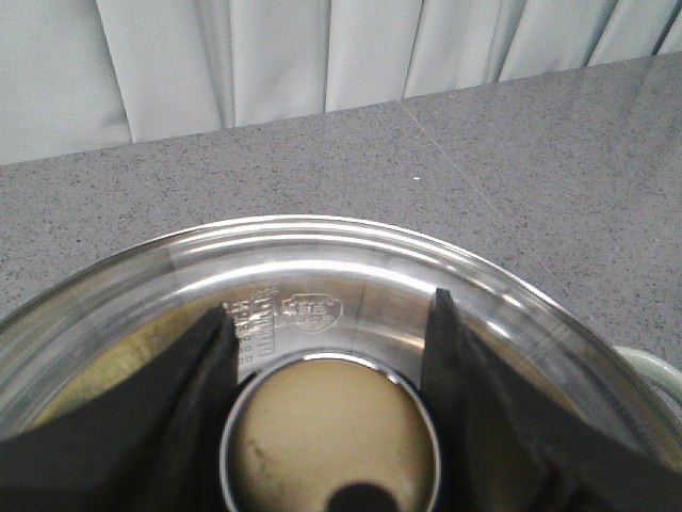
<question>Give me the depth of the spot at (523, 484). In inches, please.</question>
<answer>approximately 2.9 in</answer>
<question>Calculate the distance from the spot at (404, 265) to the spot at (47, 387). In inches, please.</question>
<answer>approximately 4.9 in</answer>
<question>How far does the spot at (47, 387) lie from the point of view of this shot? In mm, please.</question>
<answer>approximately 154 mm</answer>
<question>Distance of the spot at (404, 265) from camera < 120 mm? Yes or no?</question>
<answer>no</answer>
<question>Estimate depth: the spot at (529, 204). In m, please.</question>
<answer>approximately 0.464 m</answer>
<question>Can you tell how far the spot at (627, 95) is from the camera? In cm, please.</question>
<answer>approximately 61.8 cm</answer>
